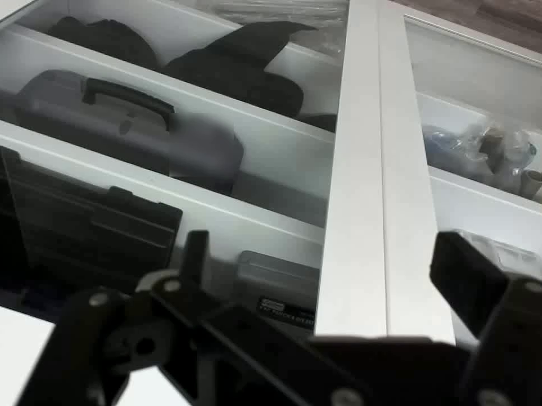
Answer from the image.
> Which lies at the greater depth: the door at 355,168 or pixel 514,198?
pixel 514,198
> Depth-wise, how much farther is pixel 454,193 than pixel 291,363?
roughly 603 millimetres
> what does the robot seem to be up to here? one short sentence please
it's hard to tell for sure, but the gripper is open and empty in front of a white cabinet, maybe about to open it or reach for something.
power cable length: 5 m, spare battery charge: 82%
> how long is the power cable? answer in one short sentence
the power cable is 5 m long.
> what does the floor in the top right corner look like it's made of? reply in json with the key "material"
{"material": "wood or wood-look planks"}
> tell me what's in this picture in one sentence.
a black gripper is in front of white shelving with glass-looking fronts, holding dark cases, some black items and clear plastic-looking stuff.
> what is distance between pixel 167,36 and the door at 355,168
roughly 548 millimetres
